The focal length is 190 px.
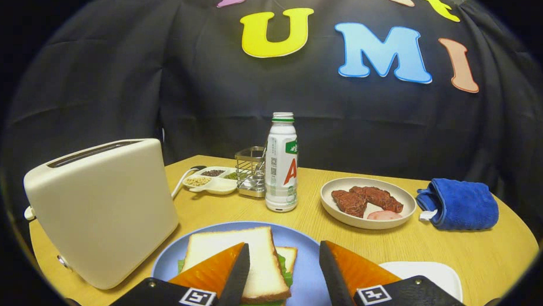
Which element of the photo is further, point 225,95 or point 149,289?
point 225,95

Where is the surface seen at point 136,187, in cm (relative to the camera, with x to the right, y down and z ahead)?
(-16.7, 4.4, 19.2)

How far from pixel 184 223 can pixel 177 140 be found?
703 mm

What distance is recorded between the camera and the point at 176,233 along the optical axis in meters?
0.27

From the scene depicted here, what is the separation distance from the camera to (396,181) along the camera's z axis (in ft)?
1.66

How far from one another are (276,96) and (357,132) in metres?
0.33

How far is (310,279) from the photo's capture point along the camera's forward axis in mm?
175

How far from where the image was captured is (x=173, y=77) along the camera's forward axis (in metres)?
0.82

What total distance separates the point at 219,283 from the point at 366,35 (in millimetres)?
863

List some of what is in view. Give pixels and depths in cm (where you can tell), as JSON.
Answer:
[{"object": "blue cloth", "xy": [459, 203]}, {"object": "white bottle", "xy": [281, 165], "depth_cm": 34.0}, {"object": "small divided dish", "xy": [212, 181], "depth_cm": 47.6}, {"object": "white tray", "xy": [429, 274]}, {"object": "wire holder", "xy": [251, 171]}, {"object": "bottom slice", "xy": [288, 259], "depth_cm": 20.1}]

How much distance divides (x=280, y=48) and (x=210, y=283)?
0.81 metres

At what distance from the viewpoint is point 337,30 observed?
578 millimetres

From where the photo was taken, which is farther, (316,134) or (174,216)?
(316,134)

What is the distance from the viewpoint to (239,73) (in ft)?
2.37

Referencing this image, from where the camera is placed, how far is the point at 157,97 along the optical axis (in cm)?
85.4

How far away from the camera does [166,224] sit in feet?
0.80

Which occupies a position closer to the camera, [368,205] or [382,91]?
[368,205]

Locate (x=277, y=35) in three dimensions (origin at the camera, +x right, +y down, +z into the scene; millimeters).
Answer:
(17, -557, 654)
